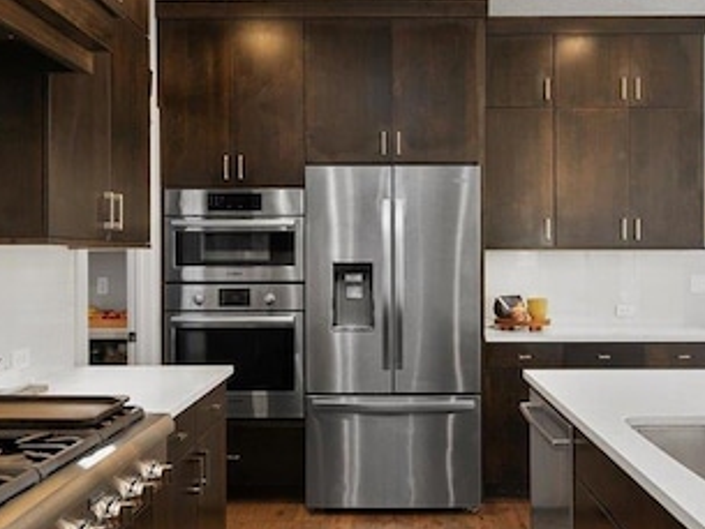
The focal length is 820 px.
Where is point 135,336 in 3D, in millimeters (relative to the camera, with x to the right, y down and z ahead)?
(-1216, 401, 4670)

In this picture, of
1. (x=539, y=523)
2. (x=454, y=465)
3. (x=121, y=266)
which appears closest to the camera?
(x=539, y=523)

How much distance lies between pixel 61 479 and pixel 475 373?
2.84 m

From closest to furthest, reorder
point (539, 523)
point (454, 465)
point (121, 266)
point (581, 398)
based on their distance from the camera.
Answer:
point (581, 398), point (539, 523), point (454, 465), point (121, 266)

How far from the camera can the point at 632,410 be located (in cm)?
210

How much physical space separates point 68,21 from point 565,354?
10.2 ft

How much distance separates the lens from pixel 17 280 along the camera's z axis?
2.70 meters

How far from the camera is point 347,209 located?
4.18 metres

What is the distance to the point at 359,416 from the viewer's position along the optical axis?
13.7 feet

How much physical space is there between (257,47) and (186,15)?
417mm

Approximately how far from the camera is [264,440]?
4.30m

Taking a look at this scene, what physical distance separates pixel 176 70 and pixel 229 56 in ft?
0.96

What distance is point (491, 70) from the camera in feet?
15.1

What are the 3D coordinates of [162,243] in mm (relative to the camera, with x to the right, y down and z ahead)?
(-982, -110, 4312)

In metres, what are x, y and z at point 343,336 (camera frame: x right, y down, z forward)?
(-0.04, 0.36, 4.18)

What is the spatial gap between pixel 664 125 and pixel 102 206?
3.31 meters

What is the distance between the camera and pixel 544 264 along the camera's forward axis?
486 centimetres

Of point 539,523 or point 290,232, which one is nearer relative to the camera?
point 539,523

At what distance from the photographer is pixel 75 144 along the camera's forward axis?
2327 millimetres

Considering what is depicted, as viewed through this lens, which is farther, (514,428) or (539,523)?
(514,428)

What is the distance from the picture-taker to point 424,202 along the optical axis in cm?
414

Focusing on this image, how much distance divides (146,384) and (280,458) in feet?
5.76

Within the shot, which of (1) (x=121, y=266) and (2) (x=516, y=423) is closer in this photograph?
(2) (x=516, y=423)
